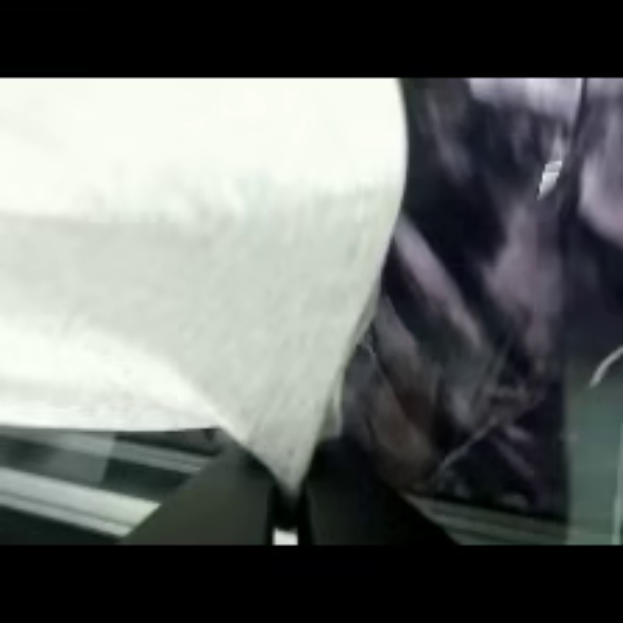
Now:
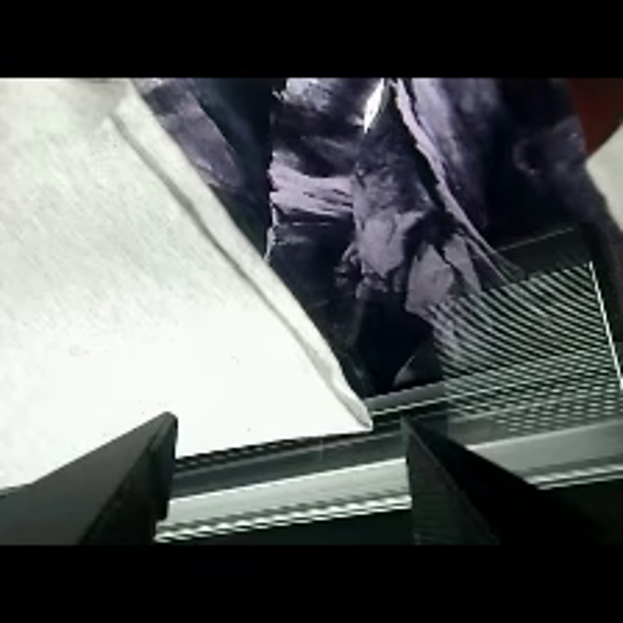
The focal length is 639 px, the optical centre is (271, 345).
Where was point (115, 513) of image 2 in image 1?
on the gripper
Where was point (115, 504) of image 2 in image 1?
on the gripper
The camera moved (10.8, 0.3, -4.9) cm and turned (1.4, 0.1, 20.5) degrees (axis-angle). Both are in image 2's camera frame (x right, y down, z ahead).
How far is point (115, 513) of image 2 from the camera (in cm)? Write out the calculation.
Same point in image 1: it moves with the camera, so can't triangulate
Depth by eye ≈ 12.3 cm
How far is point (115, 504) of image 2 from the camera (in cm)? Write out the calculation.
Same point in image 1: it moves with the camera, so can't triangulate
Depth by eye ≈ 12.3 cm
